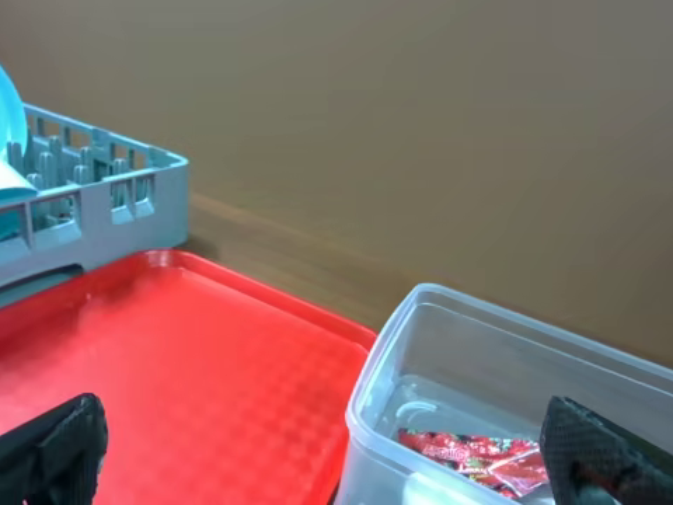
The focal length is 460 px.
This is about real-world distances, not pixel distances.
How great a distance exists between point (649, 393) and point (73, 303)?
46.6 cm

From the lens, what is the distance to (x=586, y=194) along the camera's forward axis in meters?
0.515

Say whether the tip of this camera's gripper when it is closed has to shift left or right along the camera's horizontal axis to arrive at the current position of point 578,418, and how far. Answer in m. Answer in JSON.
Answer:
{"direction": "right", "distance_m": 0.047}

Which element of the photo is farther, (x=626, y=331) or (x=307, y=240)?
(x=307, y=240)

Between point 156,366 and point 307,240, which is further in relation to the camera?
point 307,240

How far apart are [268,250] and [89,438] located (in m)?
0.513

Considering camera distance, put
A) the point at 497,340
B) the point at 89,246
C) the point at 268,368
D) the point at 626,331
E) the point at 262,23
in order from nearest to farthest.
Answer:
the point at 497,340 < the point at 268,368 < the point at 89,246 < the point at 626,331 < the point at 262,23

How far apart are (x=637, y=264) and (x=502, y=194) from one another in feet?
0.544

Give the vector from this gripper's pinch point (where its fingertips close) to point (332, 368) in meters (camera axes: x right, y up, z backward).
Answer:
(-0.001, -0.068, -0.308)

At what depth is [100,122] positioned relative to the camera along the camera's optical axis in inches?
29.87

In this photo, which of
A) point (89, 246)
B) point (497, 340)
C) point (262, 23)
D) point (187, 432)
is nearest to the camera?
point (187, 432)

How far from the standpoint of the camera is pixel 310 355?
0.413m

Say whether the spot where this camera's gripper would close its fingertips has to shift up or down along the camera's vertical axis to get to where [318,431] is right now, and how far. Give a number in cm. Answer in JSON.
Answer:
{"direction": "down", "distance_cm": 9.7}

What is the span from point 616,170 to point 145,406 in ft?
1.683

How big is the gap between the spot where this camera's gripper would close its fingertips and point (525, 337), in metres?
0.284

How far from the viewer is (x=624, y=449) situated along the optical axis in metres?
0.072

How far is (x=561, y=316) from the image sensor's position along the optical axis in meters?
0.570

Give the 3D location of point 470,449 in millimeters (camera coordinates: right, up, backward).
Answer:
(98, -144, -335)

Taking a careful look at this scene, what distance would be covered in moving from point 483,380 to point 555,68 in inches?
13.50

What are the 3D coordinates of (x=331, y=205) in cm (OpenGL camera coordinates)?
(-0.7, 6.6, -64.2)

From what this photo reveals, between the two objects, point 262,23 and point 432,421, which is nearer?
point 432,421

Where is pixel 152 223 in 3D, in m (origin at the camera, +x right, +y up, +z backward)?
(-0.205, 0.032, -0.500)

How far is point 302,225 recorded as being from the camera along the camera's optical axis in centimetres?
67.1

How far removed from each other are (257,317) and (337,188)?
25.1cm

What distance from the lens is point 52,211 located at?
0.397 m

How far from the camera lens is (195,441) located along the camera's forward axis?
30.4 cm

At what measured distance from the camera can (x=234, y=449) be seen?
1.002ft
